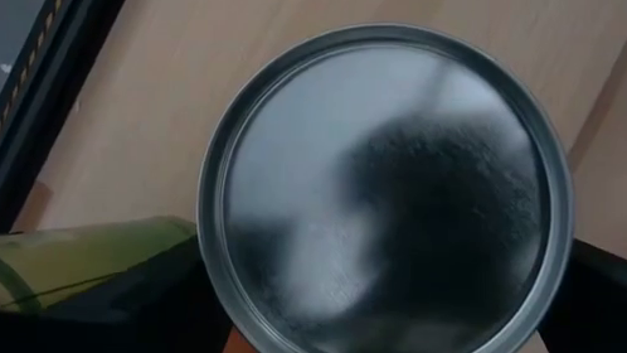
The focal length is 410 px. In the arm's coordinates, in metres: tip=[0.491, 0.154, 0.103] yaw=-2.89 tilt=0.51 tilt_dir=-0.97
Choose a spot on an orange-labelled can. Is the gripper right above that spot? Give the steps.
Orange-labelled can: pixel (385, 192)
Where the gripper would land: (389, 241)
Gap right in the image ≈ 0.003 m
Gap up in the image ≈ 0.011 m
Image right, in the arm's axes = (cos(yaw), sin(yaw)) = (cos(-2.89), sin(-2.89)) = (-0.969, -0.249)
Image up, in the arm's axes = (-sin(yaw), cos(yaw)) = (0.249, -0.969)
Move = gap right · image right + gap up · image up = 0.003 · (-0.969, -0.249) + 0.011 · (0.249, -0.969) = (0.000, -0.011) m
Target = tip + move = (0.491, 0.154) + (0.000, -0.011) = (0.491, 0.143) m
Length of the move = √(0.000² + (-0.011)²) = 0.011 m
Lined up (within 0.02 m)? 0.011 < 0.02, so yes
